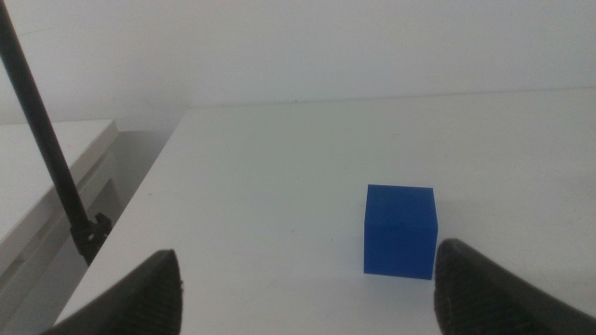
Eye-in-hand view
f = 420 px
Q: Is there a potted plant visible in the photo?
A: No, there is no potted plant visible in the photo.
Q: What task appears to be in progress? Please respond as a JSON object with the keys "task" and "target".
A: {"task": "approaching an object, possibly to grasp it", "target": "blue block"}
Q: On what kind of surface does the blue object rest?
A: On a white, flat surface.
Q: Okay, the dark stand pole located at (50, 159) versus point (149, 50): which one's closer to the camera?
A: the dark stand pole located at (50, 159)
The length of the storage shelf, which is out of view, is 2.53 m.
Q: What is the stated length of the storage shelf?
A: The stated length of the storage shelf is 2.53 m.
